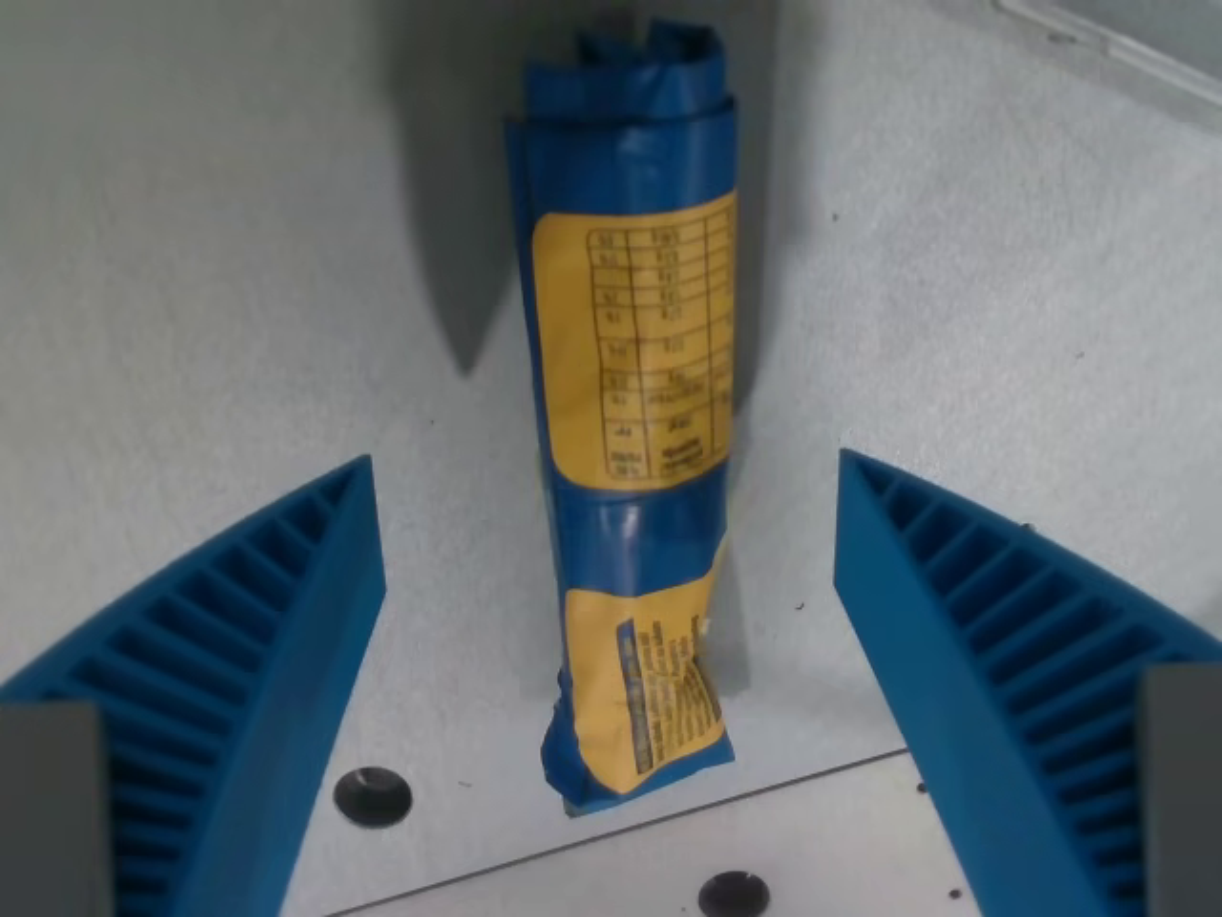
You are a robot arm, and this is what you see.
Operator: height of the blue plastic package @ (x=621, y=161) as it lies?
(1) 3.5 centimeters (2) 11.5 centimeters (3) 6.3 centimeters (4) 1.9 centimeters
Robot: 1
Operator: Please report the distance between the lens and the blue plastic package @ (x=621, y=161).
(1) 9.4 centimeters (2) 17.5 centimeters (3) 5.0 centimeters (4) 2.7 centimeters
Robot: 2
